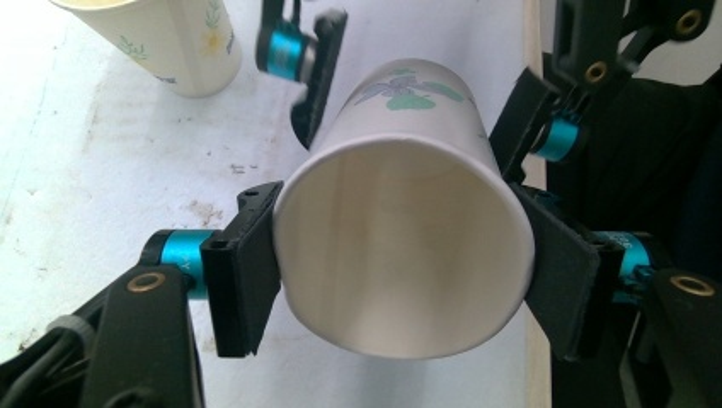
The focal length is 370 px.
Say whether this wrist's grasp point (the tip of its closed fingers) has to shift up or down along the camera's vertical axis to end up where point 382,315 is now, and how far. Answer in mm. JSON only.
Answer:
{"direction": "down", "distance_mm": 22}

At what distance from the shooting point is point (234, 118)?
225 mm

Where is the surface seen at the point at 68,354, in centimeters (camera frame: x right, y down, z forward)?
(-4.9, 2.5, 6.1)

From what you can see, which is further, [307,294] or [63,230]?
[63,230]

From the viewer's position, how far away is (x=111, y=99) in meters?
0.234

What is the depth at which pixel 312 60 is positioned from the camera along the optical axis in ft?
0.366

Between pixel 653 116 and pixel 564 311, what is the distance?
0.327m

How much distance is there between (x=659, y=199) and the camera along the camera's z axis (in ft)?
1.001

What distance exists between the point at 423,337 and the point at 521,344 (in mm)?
116

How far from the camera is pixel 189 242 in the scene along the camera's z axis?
0.272 ft

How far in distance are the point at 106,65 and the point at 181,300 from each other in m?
0.247

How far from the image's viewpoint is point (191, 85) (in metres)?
0.217

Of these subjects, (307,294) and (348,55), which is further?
(348,55)

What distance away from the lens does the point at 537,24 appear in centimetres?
23.1

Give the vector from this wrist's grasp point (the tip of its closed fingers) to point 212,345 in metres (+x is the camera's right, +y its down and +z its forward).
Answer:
(-0.087, 0.066, 0.077)

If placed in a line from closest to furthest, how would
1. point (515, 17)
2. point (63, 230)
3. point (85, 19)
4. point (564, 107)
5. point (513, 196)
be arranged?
point (513, 196) < point (564, 107) < point (85, 19) < point (63, 230) < point (515, 17)

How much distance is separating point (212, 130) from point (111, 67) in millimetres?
87

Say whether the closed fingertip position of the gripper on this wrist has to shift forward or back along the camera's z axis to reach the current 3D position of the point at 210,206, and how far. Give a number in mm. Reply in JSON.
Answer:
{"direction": "forward", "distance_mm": 97}

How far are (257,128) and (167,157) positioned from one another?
57 millimetres

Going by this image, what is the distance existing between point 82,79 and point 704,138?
0.467 m

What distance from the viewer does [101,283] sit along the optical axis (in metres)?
0.203

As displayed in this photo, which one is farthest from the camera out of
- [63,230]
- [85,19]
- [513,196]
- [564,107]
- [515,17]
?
[515,17]

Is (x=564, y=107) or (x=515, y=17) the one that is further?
(x=515, y=17)

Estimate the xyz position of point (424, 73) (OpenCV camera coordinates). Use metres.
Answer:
(0.018, -0.038, 0.107)

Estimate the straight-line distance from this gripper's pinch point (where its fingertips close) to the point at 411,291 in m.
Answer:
0.023

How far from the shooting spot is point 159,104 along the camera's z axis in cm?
23.1

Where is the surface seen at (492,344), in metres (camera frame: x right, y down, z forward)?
(0.066, 0.070, 0.184)
